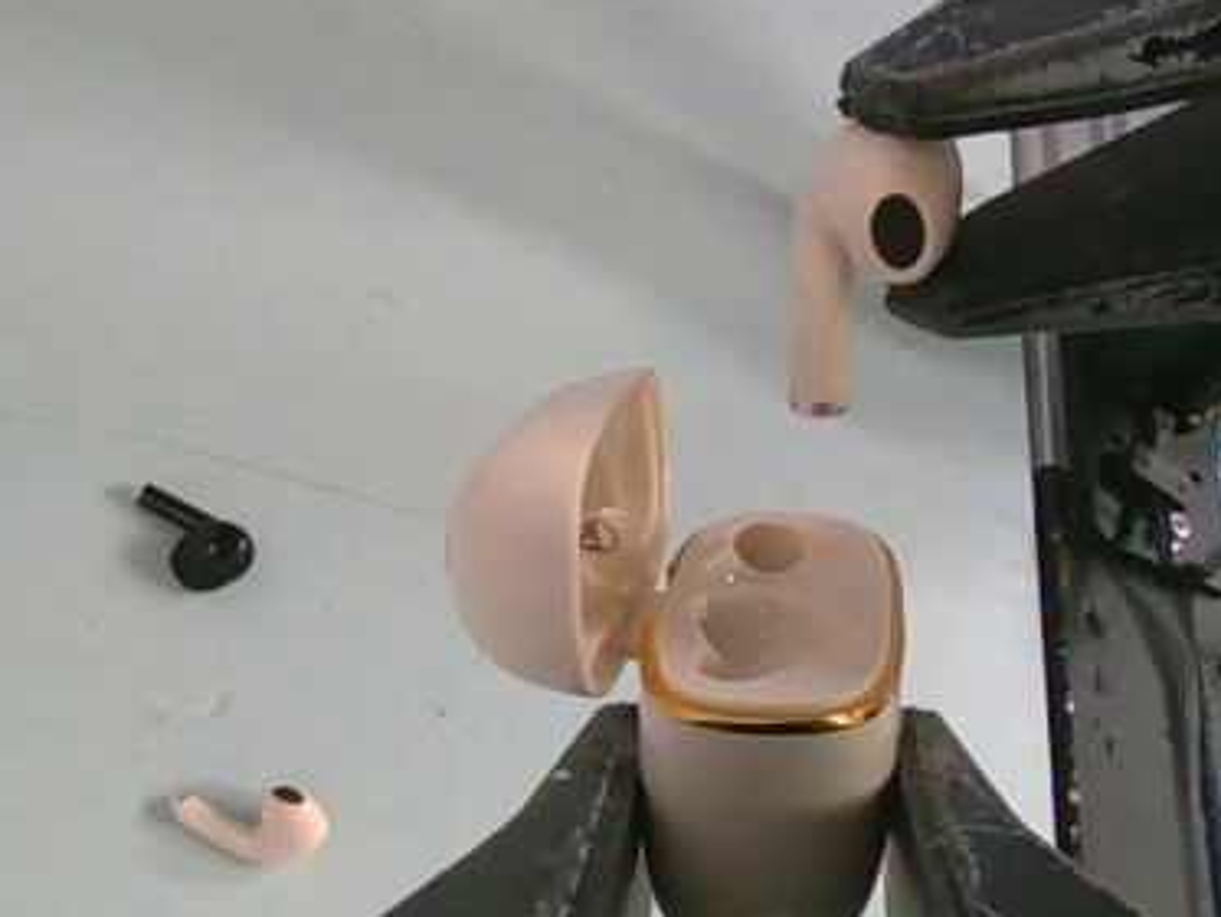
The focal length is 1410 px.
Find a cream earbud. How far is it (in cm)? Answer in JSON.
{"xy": [875, 214], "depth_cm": 13.0}
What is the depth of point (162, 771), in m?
0.30
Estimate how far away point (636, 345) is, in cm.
43.8
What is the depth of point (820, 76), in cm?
56.0
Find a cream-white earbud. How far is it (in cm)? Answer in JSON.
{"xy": [289, 823], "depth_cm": 30.0}
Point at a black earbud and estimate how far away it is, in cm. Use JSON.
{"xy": [211, 551], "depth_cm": 32.5}
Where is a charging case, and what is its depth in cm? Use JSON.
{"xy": [751, 627], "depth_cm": 12.4}
